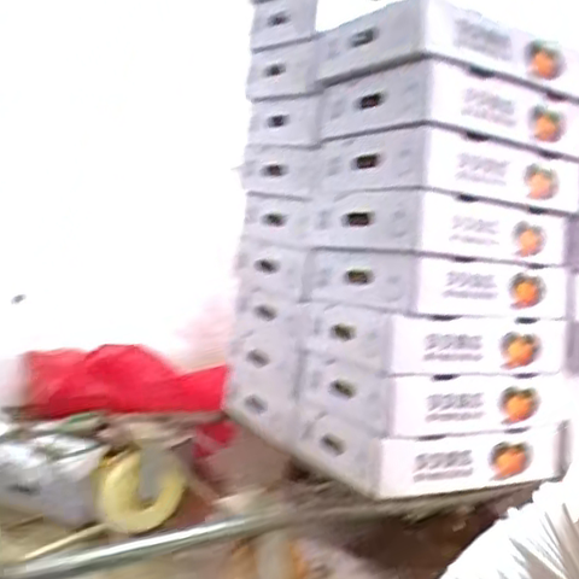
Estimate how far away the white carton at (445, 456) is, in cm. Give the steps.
Endpoints: (293, 451), (558, 464)
Actual size ~ 43.1 cm
Size in pixels = sqrt((558 - 293)**2 + (464 - 451)**2) = 265 px
Focal length ~ 720 px
Depth = focal length * actual size / size in pixels = 720 * 43.1 / 265 = 117.1 cm
